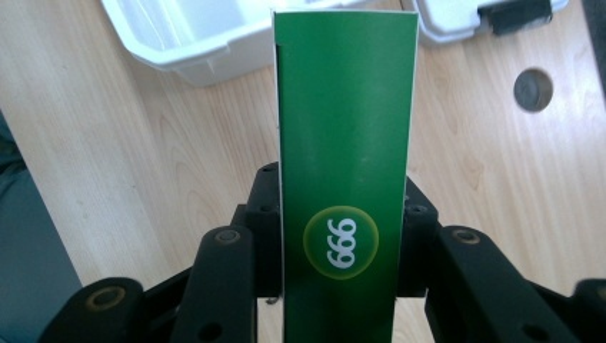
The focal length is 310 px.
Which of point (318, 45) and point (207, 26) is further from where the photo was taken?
point (207, 26)

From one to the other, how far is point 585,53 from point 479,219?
0.222 m

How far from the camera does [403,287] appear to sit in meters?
0.084

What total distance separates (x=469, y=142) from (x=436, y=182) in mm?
57

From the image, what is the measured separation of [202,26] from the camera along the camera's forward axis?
0.953 feet

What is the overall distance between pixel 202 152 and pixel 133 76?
0.305 ft

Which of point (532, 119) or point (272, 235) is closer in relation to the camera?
point (272, 235)

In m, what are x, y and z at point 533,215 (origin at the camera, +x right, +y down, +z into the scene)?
(0.269, 0.050, 0.356)

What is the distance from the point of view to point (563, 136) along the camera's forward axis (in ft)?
1.160

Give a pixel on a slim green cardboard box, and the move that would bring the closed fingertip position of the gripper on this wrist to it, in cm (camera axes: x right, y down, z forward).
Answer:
[346,172], offset (0.1, -0.8, -4.2)

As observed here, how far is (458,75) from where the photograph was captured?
13.00 inches

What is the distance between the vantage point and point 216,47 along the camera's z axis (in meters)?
0.174

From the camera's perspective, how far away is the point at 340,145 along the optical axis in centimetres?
6.9

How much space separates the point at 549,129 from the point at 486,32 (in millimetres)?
133

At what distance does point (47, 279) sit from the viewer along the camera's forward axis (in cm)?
41.5

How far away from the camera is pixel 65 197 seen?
287 millimetres

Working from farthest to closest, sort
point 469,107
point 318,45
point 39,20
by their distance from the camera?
point 469,107 > point 39,20 > point 318,45

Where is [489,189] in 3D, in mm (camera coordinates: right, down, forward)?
(211, 19, 346)
